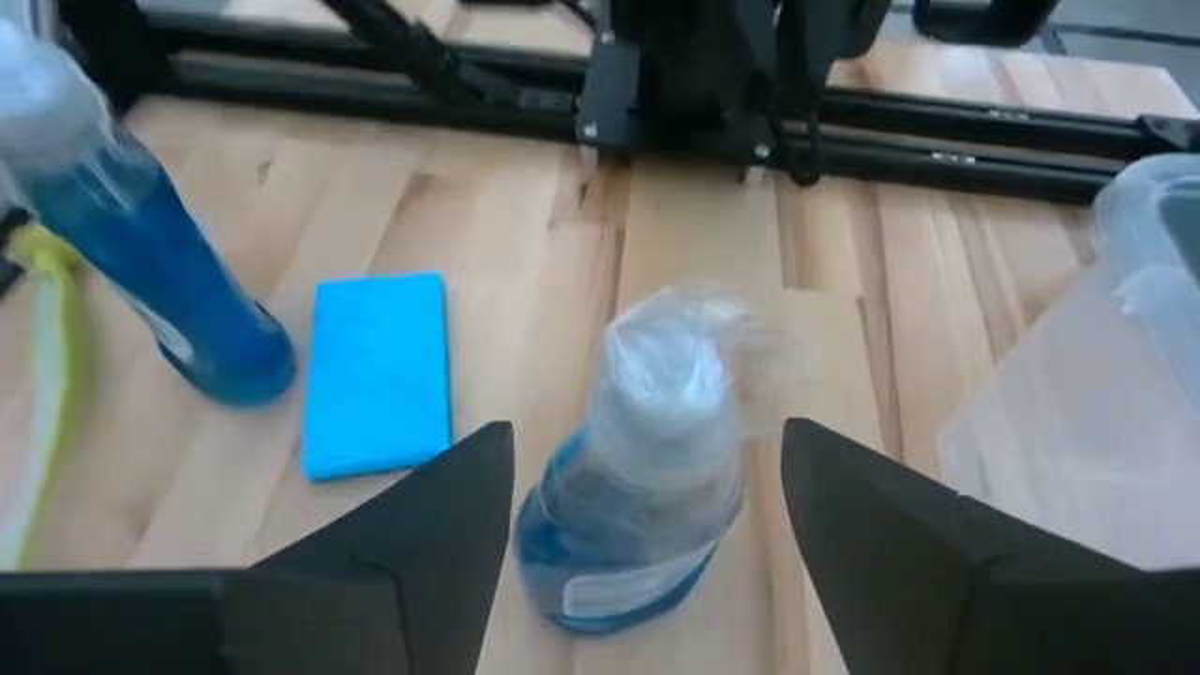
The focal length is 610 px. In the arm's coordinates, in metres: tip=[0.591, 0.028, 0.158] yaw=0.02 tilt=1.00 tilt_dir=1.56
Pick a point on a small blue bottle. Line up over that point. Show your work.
Small blue bottle: pixel (636, 492)
Going straight down, the gripper lands at: (640, 497)
Gap right in the picture ≈ -0.001 m
Gap up in the picture ≈ 0.002 m
Picture right, in the arm's axes = (cos(yaw), sin(yaw)) = (cos(0.02), sin(0.02)) = (1.000, 0.020)
Picture up, in the arm's axes = (-sin(yaw), cos(yaw)) = (-0.020, 1.000)
Move = gap right × picture right + gap up × picture up = -0.001 × (1.000, 0.020) + 0.002 × (-0.020, 1.000) = (-0.001, 0.002) m
New position = tip + move = (0.591, 0.028) + (-0.001, 0.002) = (0.590, 0.030) m
Length of the move = √((-0.001)² + 0.002²) = 0.002 m
Lined up to begin with (within 0.02 m)? 0.002 < 0.02, so yes
